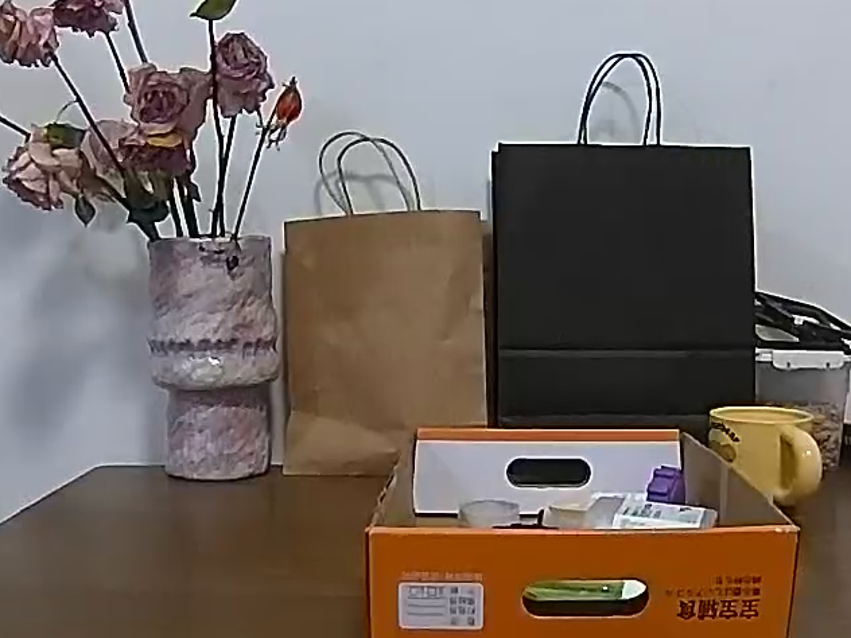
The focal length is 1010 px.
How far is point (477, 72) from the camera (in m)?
1.030
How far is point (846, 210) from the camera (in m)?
1.029
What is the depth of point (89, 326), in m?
1.098
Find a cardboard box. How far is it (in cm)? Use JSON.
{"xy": [442, 586], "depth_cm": 50.6}
